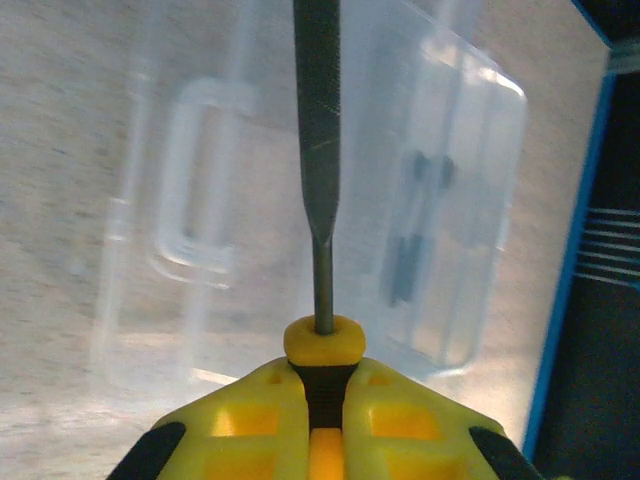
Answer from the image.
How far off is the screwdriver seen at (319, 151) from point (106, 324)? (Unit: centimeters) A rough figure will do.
23 cm
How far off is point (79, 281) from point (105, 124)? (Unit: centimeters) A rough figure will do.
9 cm
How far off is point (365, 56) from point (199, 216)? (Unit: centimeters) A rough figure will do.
20 cm
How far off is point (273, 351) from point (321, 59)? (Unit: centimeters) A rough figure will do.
28 cm
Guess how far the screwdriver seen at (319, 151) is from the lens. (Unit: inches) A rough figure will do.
3 in
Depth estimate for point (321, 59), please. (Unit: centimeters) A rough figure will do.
7 cm
